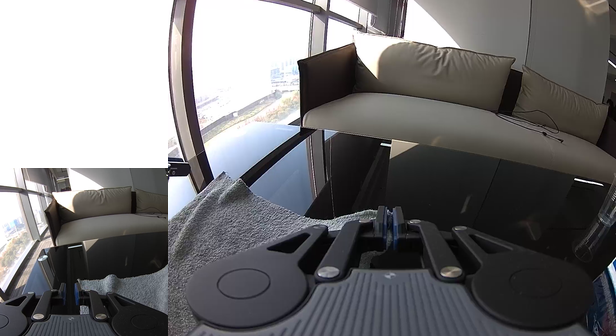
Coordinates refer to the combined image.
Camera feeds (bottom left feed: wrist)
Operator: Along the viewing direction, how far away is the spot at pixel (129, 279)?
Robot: About 0.216 m.
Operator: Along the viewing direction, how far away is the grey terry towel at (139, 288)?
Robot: About 0.184 m.
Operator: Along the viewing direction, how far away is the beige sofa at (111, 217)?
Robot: About 0.974 m.
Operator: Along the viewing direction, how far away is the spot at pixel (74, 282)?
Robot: About 0.242 m.
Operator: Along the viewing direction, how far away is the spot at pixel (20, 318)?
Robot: About 0.047 m.
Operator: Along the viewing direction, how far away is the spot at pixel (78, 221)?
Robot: About 1.003 m.
